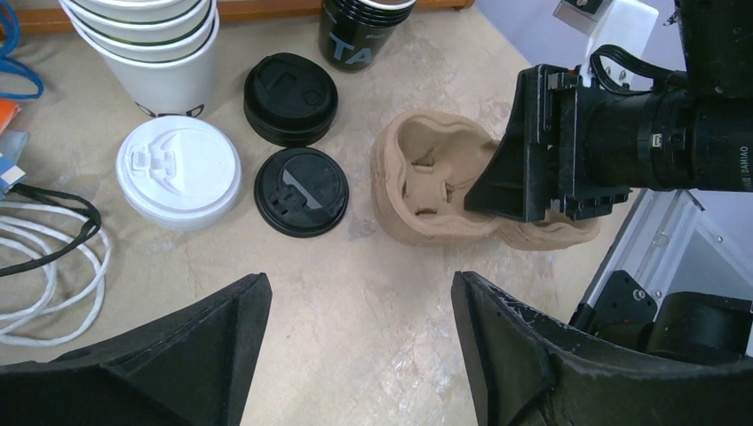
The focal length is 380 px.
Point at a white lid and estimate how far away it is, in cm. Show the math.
Location: (178, 160)
Edge pixels: (178, 116), (178, 229)
Span in the image = 229 - 116 = 113 px
Real span ≈ 9.0 cm
Distance = focal length * real span / span in the image = 380 * 9.0 / 113 = 30.3 cm
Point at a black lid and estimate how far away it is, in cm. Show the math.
Location: (302, 182)
Edge pixels: (254, 192), (348, 192)
Span in the image = 348 - 254 = 94 px
Real span ≈ 8.7 cm
Distance = focal length * real span / span in the image = 380 * 8.7 / 94 = 35.2 cm
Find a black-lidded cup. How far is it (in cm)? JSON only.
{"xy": [359, 22], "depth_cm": 33.6}
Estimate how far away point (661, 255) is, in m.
0.505
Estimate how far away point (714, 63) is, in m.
0.168
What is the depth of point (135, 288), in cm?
30.4
